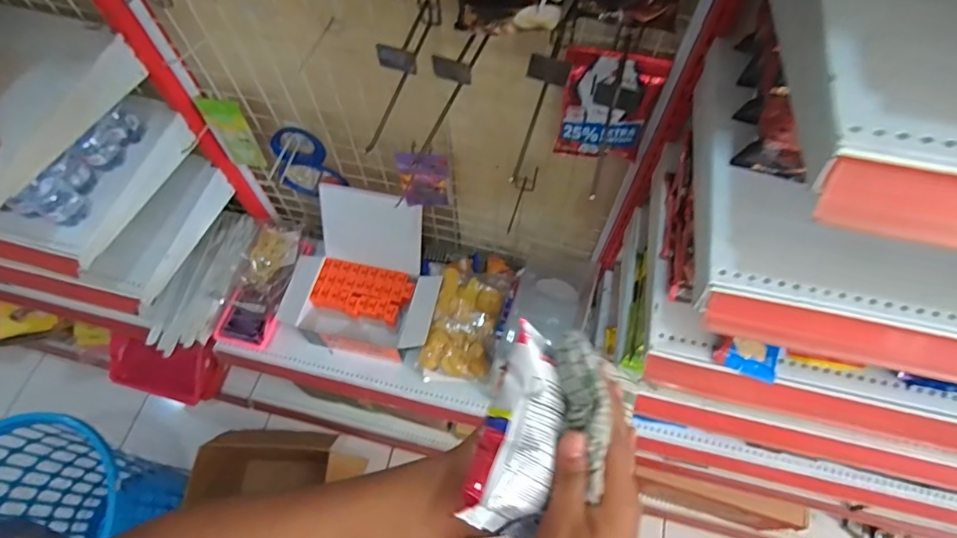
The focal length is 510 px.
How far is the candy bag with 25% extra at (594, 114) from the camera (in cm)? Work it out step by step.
Endpoints: (610, 49), (596, 156)
Real span: about 15.7 cm
Apparent span = sqrt((610 - 596)^2 + (156 - 49)^2) = 108 px
Depth = focal length * real span / apparent span = 510 * 15.7 / 108 = 74.1 cm
